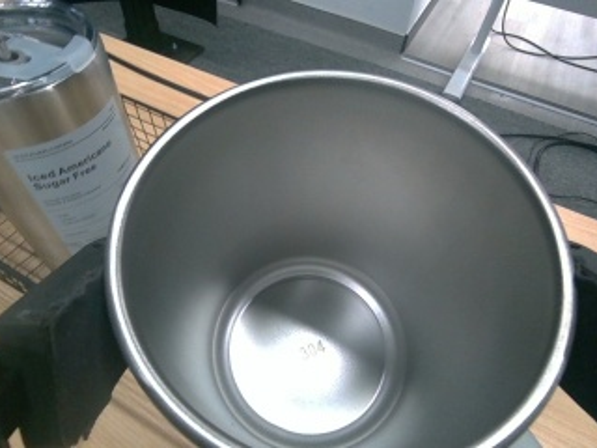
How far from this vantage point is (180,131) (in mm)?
79

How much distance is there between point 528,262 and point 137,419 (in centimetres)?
24.4

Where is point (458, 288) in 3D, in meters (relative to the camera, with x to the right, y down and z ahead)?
(0.037, 0.015, 0.094)

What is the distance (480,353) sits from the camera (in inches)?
3.31

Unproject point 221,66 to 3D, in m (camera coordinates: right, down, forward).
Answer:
(-0.295, -0.600, 1.536)

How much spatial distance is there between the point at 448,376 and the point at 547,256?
0.110 feet

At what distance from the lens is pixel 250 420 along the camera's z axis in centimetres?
9.8

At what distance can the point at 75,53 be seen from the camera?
18.0 cm

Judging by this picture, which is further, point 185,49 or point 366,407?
point 185,49

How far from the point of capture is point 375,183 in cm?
10.0

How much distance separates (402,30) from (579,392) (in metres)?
1.793

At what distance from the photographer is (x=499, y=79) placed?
1.639 metres

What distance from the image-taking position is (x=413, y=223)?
100 millimetres

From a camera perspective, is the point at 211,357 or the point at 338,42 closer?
the point at 211,357

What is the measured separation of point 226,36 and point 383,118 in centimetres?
176.4

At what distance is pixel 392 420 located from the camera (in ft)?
0.316

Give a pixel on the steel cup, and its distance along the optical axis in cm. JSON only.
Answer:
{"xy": [336, 271], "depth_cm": 12.3}

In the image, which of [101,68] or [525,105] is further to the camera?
[525,105]
